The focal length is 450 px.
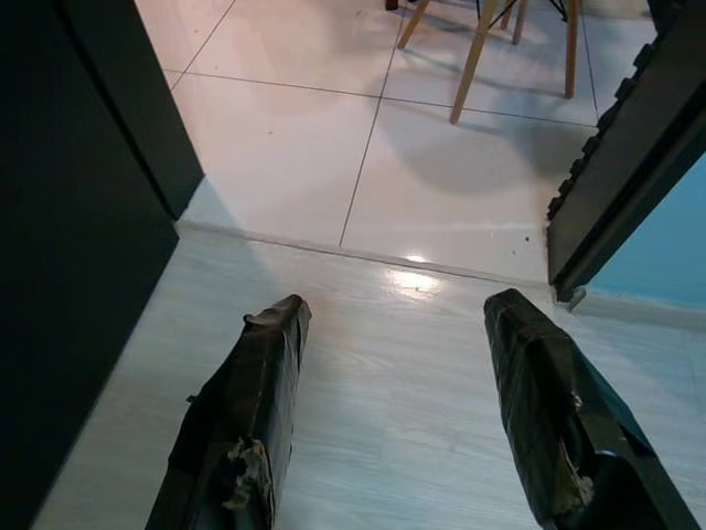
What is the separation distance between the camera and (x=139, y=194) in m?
0.771

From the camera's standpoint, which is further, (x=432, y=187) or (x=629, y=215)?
(x=432, y=187)

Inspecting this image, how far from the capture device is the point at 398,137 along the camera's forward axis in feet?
3.466

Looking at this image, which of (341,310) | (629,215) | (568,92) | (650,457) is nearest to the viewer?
(650,457)

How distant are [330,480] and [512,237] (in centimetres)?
57.4

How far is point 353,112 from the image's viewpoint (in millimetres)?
1103

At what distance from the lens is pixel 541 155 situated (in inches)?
40.44

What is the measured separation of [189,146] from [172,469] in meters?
0.936

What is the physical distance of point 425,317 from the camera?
806 mm

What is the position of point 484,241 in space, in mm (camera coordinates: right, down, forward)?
(268, -37, 896)

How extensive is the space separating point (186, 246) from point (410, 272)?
44.8 centimetres

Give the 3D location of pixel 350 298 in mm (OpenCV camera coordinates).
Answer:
(-4, 72, 825)

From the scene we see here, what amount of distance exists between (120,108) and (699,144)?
794 millimetres

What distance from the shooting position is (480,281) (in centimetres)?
84.7

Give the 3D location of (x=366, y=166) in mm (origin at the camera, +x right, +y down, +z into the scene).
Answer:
(32, -212, 1004)

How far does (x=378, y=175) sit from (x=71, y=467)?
30.37 inches

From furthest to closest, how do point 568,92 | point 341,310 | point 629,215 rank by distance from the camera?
point 568,92 → point 341,310 → point 629,215

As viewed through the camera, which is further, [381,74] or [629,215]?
[381,74]

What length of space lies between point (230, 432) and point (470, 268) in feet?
2.738

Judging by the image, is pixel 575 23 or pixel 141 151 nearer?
pixel 141 151

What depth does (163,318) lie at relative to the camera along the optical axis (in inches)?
31.66

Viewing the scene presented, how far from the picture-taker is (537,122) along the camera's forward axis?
1.090 metres

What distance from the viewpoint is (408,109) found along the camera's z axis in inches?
43.73
